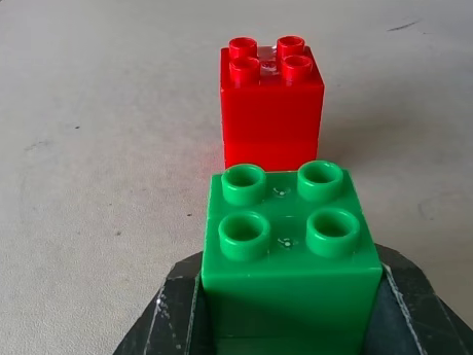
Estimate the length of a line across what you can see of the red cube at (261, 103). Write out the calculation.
Real size ≈ 3.3 cm
Edges: (221, 103), (322, 103)
Size in the image = 322 - 221 = 101 px
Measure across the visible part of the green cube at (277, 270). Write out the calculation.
Real size ≈ 3.3 cm
Edges: (201, 273), (380, 268)
Size in the image = sqrt((380 - 201)^2 + (273 - 268)^2) = 179 px
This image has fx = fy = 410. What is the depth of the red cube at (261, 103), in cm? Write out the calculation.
Depth = focal length * real size / size in the image = 410 * 3.3 / 101 = 13.4 cm
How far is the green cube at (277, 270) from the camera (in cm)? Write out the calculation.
Depth = focal length * real size / size in the image = 410 * 3.3 / 179 = 7.6 cm
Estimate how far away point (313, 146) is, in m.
0.144
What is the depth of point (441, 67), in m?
0.215
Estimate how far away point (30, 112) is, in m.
0.202
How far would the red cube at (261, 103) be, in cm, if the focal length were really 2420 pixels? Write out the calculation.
Depth = focal length * real size / size in the image = 2420 * 3.3 / 101 = 79.1 cm
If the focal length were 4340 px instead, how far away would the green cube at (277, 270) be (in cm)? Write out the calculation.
Depth = focal length * real size / size in the image = 4340 * 3.3 / 179 = 80.0 cm
